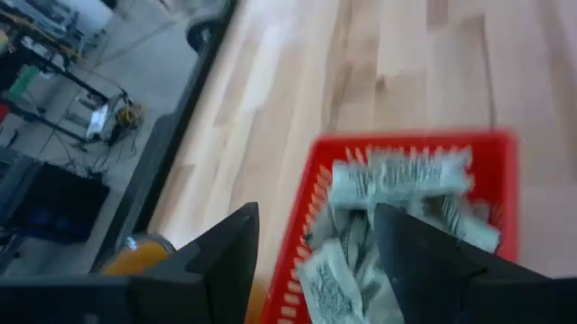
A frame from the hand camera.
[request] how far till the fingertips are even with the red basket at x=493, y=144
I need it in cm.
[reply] 4.0
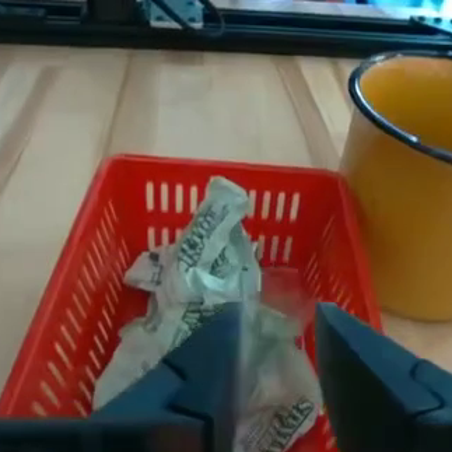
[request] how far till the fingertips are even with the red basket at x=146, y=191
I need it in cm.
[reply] 11.2
